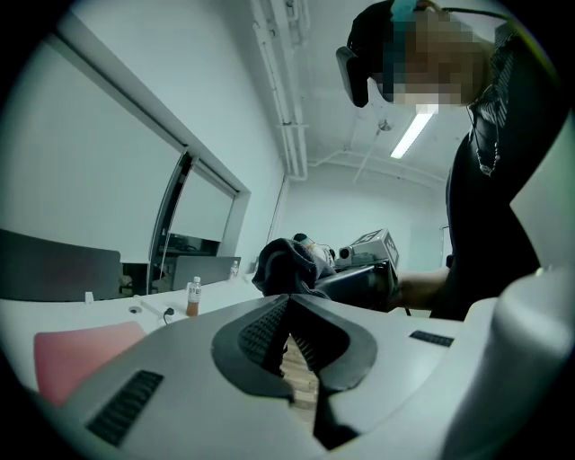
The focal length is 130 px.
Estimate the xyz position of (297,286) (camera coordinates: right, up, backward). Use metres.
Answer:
(0.010, -0.056, -0.129)

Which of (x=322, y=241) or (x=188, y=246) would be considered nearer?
(x=188, y=246)

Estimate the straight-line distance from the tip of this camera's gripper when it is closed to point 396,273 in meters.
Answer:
0.19

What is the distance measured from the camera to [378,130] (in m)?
1.42

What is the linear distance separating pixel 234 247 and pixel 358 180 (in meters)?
2.93

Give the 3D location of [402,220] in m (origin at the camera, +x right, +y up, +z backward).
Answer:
(2.620, 0.211, -2.545)

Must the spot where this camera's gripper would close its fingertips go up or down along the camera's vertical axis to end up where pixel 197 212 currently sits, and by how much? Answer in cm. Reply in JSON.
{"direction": "up", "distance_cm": 20.7}

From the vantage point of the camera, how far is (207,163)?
1.01m

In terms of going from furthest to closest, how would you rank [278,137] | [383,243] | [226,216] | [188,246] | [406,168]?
1. [406,168]
2. [278,137]
3. [226,216]
4. [188,246]
5. [383,243]

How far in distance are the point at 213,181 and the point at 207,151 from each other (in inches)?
14.86

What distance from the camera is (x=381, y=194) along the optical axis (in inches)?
106.43

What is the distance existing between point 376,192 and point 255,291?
10.308 ft

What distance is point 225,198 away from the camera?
4.670 ft

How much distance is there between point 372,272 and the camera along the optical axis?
6.63 inches

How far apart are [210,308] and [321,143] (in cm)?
326.8

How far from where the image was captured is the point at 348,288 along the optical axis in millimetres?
151

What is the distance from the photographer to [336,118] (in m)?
1.91

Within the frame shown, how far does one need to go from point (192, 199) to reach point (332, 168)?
2949 mm

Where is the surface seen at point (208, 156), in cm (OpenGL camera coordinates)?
(-61.7, 57.4, -90.5)

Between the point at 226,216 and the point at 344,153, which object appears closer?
the point at 226,216

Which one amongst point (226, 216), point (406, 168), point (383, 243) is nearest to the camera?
point (383, 243)

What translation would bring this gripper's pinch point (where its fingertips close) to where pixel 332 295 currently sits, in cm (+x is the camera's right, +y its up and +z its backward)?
(4.3, -2.0, -3.0)

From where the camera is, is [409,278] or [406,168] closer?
[409,278]

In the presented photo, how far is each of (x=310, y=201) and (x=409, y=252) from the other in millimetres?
2517

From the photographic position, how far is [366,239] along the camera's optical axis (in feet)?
0.73

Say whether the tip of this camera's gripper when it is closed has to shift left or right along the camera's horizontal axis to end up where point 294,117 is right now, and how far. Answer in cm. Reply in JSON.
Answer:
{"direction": "right", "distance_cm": 8.0}

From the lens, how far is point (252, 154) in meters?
1.40
